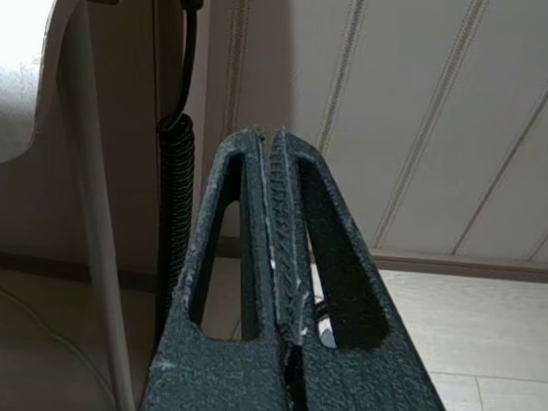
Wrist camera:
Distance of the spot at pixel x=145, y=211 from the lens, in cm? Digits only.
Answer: 82.3
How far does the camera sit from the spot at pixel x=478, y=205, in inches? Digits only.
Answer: 32.1
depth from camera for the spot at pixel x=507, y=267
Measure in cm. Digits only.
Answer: 91.9
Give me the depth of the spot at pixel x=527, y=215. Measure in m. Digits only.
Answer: 0.824
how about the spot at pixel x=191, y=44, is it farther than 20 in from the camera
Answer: No
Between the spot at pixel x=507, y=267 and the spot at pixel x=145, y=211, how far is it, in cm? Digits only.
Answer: 50.7
